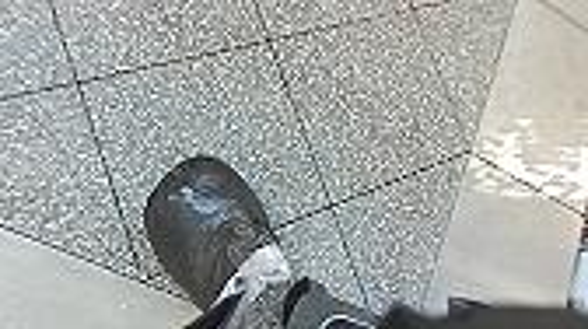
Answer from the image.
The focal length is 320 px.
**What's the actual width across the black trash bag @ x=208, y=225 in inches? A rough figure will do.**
10 inches

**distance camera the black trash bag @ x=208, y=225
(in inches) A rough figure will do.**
28 inches

